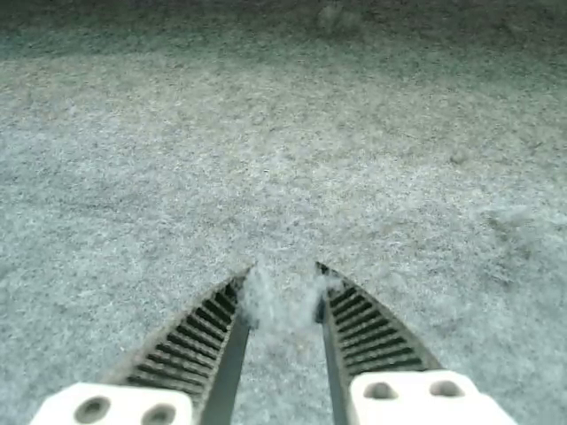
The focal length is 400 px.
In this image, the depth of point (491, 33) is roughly 33.4 centimetres.
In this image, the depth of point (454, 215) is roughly 23.0 centimetres.
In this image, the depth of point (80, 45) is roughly 33.0 centimetres.
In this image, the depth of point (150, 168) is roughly 25.2 centimetres.
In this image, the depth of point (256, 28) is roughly 34.1 centimetres.
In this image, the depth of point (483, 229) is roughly 22.4 centimetres.
